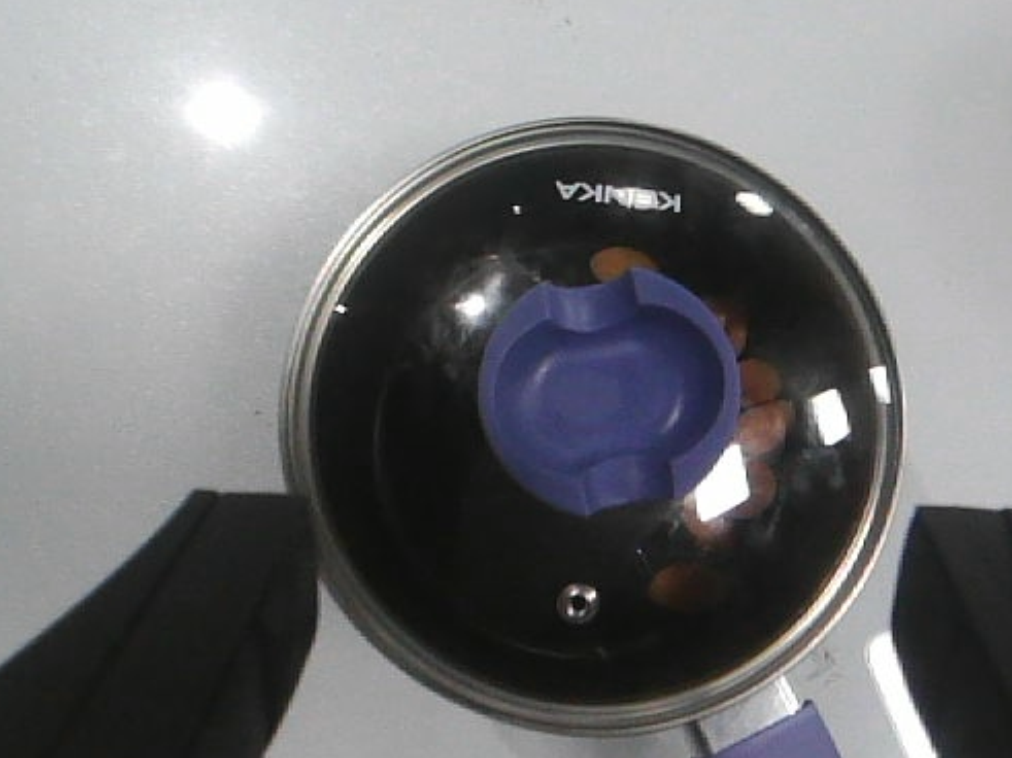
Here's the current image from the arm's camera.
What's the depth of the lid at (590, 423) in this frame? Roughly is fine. It's roughly 24 cm from the lens.
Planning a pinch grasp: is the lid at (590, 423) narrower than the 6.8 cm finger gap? No
